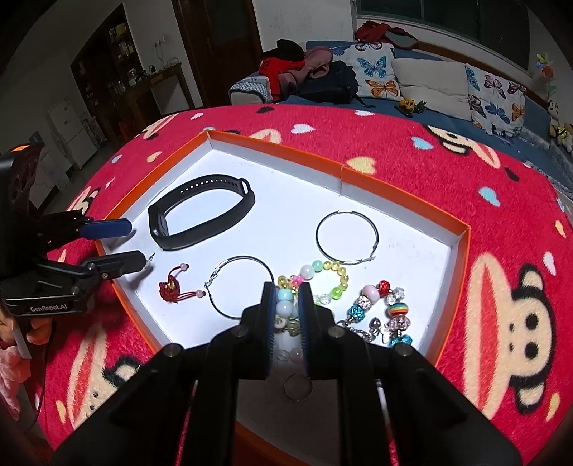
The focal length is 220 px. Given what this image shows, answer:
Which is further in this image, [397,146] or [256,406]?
[397,146]

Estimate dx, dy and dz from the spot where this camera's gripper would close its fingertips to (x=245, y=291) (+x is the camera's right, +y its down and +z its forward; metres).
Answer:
(-0.031, 0.004, 0.020)

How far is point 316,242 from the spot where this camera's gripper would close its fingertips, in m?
0.052

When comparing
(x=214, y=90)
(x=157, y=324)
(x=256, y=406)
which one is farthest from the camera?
(x=214, y=90)

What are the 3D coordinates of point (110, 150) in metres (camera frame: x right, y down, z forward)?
(-2.932, -1.386, 2.536)

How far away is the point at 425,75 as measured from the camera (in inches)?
37.89

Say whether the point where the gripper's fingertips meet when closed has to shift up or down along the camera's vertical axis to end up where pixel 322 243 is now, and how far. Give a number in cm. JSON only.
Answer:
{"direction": "up", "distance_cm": 3.0}

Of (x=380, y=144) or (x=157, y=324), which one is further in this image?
(x=380, y=144)

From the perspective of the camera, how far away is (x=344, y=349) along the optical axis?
7.1 centimetres

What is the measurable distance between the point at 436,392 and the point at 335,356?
0.041 meters

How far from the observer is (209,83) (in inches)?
75.36

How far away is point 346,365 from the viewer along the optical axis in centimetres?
6.3

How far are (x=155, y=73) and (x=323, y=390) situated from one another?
2.647 meters

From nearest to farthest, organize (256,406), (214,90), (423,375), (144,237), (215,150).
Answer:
(423,375)
(256,406)
(144,237)
(215,150)
(214,90)

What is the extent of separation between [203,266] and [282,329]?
8.1 centimetres

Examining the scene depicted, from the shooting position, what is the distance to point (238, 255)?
168 millimetres

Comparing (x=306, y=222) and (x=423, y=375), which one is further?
(x=306, y=222)

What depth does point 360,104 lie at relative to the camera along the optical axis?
3.501 ft

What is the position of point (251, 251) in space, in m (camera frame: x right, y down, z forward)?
(-0.029, 0.014, 0.169)

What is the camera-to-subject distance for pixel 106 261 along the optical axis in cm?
12.1

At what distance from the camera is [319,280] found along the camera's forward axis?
148 mm

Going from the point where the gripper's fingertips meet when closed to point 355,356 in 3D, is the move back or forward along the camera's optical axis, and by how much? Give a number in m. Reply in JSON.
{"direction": "back", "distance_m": 0.062}

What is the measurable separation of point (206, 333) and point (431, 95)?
164.6cm

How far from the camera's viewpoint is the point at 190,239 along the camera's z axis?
0.172 m

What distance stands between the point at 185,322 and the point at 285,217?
0.116 metres

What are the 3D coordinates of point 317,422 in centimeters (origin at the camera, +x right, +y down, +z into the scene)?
(1.7, 11.1, 9.3)
